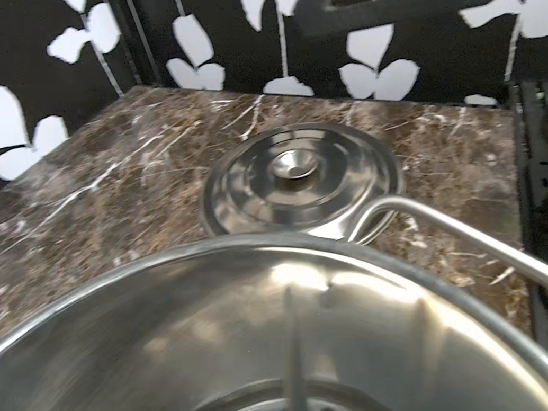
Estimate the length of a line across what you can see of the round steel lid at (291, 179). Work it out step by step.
True size: about 25.9 cm
Endpoints: (209, 177), (403, 183)
Size in pixels = sqrt((403 - 209)^2 + (183 - 177)^2) = 194 px
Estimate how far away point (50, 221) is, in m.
0.47
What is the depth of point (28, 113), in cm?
58.5
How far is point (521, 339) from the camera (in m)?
0.12
